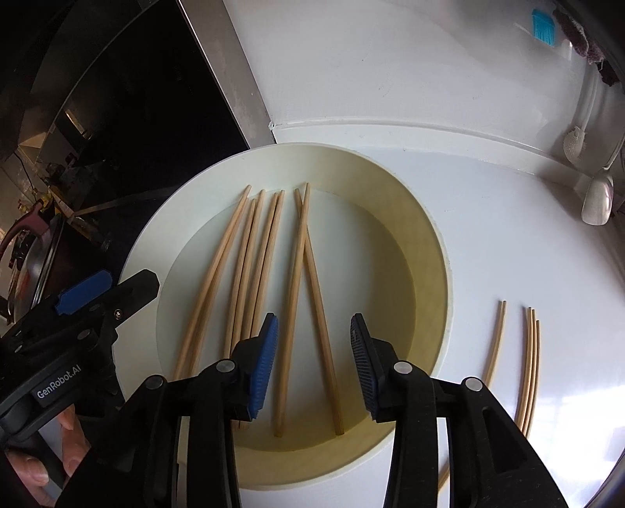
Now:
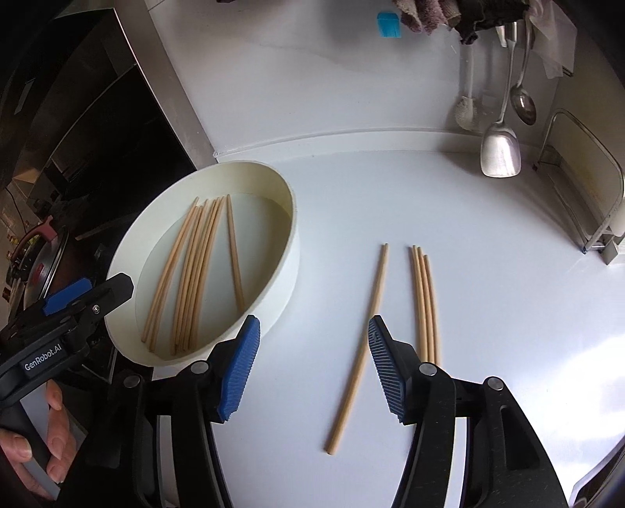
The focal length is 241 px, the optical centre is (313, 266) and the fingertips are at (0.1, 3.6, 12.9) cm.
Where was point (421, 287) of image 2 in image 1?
[531, 357]
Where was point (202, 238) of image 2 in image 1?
[258, 242]
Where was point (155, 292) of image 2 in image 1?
[194, 305]
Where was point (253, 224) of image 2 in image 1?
[332, 234]
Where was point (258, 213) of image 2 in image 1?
[337, 219]
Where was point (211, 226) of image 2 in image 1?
[270, 228]
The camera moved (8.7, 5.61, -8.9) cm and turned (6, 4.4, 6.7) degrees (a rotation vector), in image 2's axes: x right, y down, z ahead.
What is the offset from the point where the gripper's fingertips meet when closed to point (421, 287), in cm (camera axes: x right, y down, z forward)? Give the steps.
In image 1: (531, 357)
Lens distortion: too large to triangulate
Depth ≈ 23.7 cm
Right of the camera ≈ 11.5 cm
Down from the camera ≈ 2.2 cm
Offset = (right, down, depth) − fingertips = (11.5, 2.2, 23.7) − (0.1, 3.6, 12.9) = (11.4, -1.4, 10.8) cm
Would the fingertips close on that exact spot? no
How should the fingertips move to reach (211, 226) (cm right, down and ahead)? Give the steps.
In image 1: (270, 228)
Lens distortion: too large to triangulate
Depth ≈ 31.5 cm
Right of the camera ≈ -14.4 cm
Down from the camera ≈ -5.6 cm
Offset = (right, down, depth) − fingertips = (-14.4, -5.6, 31.5) − (0.1, 3.6, 12.9) = (-14.5, -9.2, 18.6) cm
Would the fingertips close on that exact spot? no
